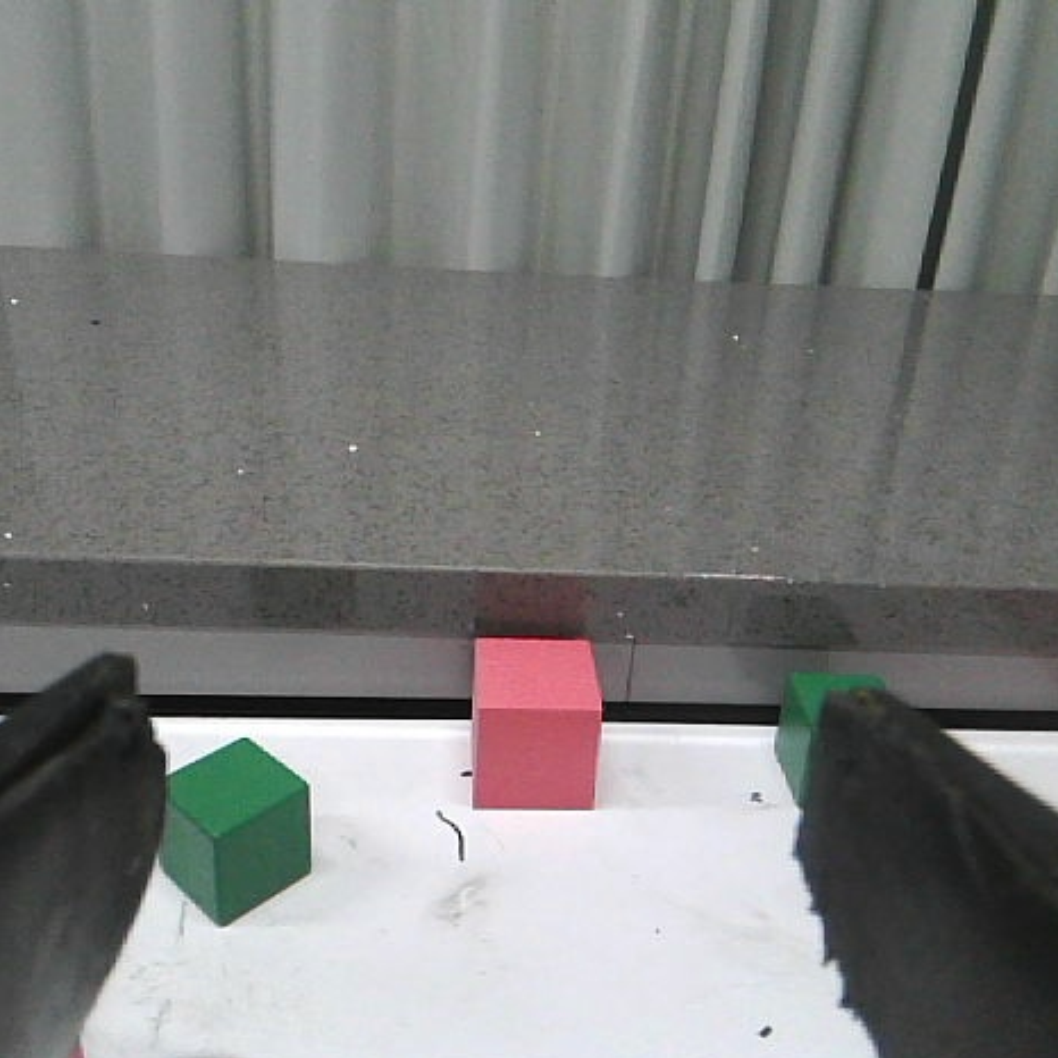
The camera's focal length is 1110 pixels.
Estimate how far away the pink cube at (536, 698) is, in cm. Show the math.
Real size ≈ 8.2 cm
Opposite edges: (536, 639), (536, 807)
Size in the image = 807 − 639 = 168 px
Distance = focal length × real size ÷ size in the image = 1110 × 8.2 ÷ 168 = 54.2 cm
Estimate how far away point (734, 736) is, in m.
0.607
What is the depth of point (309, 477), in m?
0.656
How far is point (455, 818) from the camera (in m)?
0.537
